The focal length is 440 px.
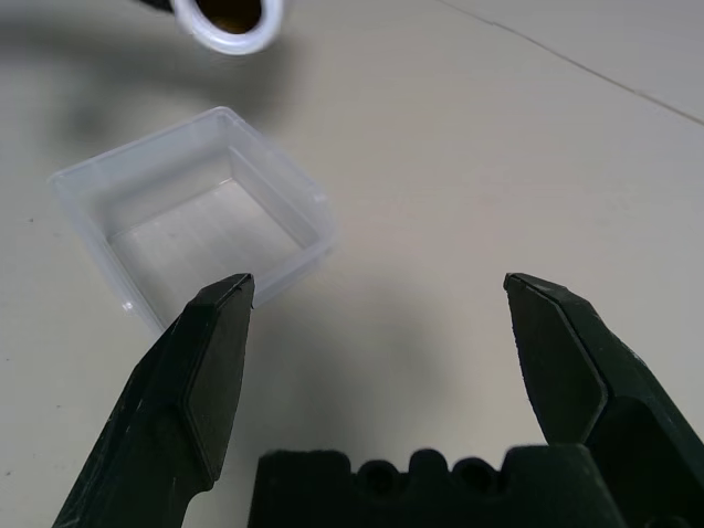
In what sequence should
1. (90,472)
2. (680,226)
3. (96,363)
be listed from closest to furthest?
1. (90,472)
2. (96,363)
3. (680,226)

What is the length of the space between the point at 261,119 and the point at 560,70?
26.8 cm

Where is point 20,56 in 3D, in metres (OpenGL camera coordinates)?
(-0.278, 0.174, -0.357)

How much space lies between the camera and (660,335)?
0.221 meters

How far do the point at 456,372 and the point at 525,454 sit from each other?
0.484 feet

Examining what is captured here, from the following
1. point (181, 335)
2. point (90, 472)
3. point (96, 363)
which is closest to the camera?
point (90, 472)

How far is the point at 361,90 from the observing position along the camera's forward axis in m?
0.350

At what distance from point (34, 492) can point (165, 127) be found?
236 millimetres

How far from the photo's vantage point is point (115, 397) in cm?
18.8

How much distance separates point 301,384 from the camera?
0.198m

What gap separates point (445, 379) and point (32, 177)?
0.280m

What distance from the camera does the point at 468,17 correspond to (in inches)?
17.49

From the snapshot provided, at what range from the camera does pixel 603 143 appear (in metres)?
0.320

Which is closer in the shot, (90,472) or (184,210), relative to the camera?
(90,472)

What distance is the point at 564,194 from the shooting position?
0.283 meters

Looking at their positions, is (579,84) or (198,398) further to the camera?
(579,84)

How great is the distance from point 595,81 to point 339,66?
22.0 centimetres

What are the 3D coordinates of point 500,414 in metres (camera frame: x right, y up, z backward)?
(0.066, -0.067, -0.194)

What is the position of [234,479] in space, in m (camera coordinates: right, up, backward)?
(-0.046, -0.086, -0.171)

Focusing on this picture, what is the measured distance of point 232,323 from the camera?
4.06 inches

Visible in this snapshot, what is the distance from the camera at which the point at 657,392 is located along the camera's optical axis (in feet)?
0.249

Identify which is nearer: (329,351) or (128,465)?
(128,465)

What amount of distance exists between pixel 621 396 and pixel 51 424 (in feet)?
0.677
